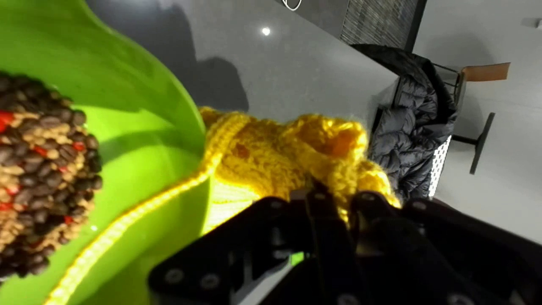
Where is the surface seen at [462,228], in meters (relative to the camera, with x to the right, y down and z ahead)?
(0.066, 0.026, 0.107)

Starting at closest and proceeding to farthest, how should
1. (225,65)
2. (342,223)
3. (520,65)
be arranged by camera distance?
(342,223) → (225,65) → (520,65)

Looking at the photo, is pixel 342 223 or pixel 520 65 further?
pixel 520 65

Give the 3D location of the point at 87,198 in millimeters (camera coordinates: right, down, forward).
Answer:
(-123, 30, 207)

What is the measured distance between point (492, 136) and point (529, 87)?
0.462 m

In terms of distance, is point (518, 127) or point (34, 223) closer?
point (34, 223)

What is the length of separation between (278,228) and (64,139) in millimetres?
153

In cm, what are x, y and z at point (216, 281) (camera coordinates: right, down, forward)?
(-1.5, 3.5, 8.5)

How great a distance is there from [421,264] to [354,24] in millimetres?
2303

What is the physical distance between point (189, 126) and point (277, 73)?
20.2 cm

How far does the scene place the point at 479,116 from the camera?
2.811m

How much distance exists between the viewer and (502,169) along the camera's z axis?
2686 millimetres

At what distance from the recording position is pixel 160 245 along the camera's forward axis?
0.702ft

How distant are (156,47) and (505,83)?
325.4 cm

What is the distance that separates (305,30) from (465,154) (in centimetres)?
304.1

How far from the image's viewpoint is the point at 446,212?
0.116 metres

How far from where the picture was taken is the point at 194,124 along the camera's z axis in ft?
0.576

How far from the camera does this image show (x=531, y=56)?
254.7cm

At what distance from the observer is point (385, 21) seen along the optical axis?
2.514 m

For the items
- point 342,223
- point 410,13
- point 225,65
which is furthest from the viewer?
point 410,13

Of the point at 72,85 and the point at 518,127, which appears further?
the point at 518,127

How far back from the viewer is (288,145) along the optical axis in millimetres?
161

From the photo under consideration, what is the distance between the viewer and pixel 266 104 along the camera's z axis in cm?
36.2
